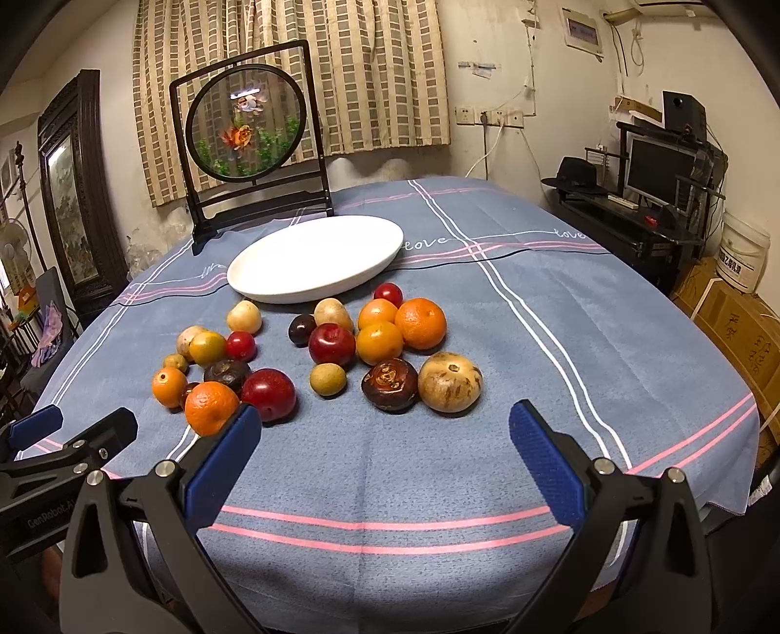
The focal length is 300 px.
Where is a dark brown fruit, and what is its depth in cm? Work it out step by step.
Location: (390, 386)
Opposite edges: (370, 402), (415, 369)
Size in the image = √((415 - 370)² + (402 - 369)²) = 56 px
Physical size ≈ 3.9 cm
Distance from the camera = focal length · physical size / size in the image = 300 · 3.9 / 56 = 20.9 cm
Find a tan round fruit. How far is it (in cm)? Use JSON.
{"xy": [450, 382], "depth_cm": 18.8}
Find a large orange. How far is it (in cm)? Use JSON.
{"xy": [211, 407], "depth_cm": 17.9}
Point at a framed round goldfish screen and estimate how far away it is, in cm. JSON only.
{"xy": [246, 127], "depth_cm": 53.5}
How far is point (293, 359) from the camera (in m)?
0.268
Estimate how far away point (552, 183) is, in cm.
110.7
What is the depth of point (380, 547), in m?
0.120
